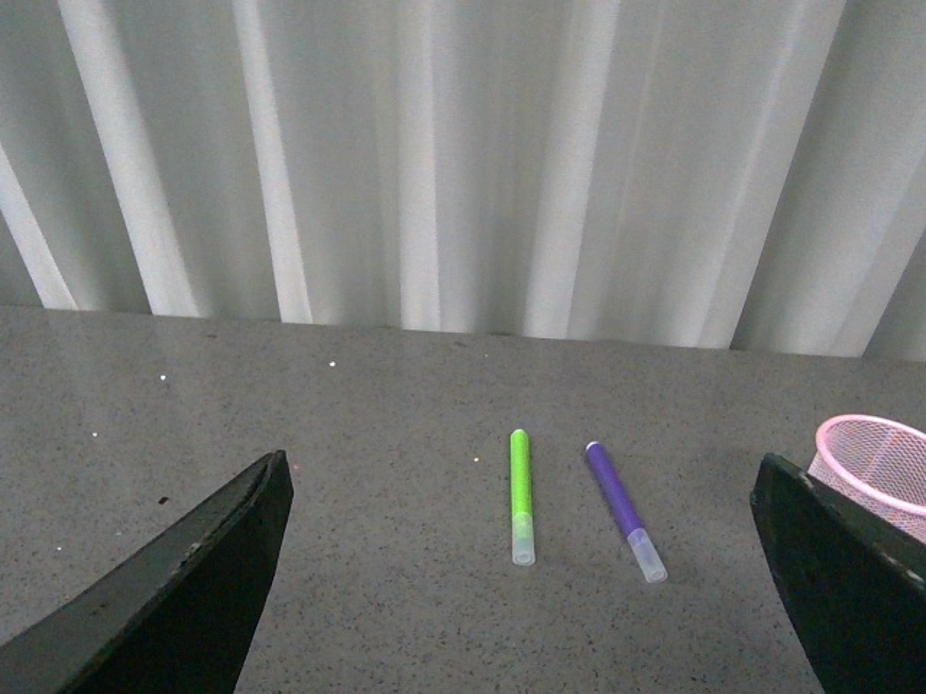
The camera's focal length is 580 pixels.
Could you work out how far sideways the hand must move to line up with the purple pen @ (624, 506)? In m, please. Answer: right by 0.115m
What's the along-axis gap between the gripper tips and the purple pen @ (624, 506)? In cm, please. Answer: 24.6cm
